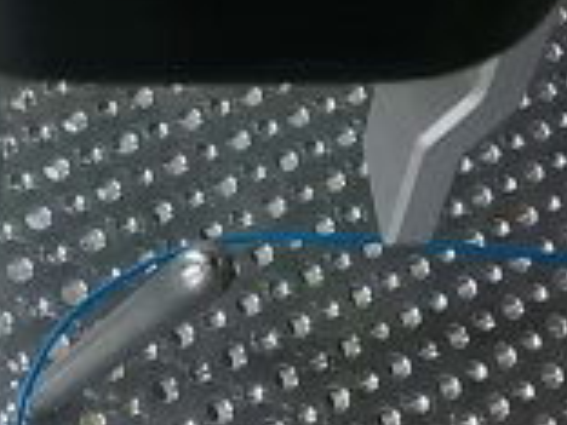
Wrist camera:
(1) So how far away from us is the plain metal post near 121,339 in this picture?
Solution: 28.5 cm
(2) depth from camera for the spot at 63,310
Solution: 36.3 cm
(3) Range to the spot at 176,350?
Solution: 37.8 cm
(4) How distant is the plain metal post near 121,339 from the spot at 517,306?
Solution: 20.3 cm
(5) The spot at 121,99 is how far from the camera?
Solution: 39.9 cm
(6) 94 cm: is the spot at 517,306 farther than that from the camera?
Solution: no
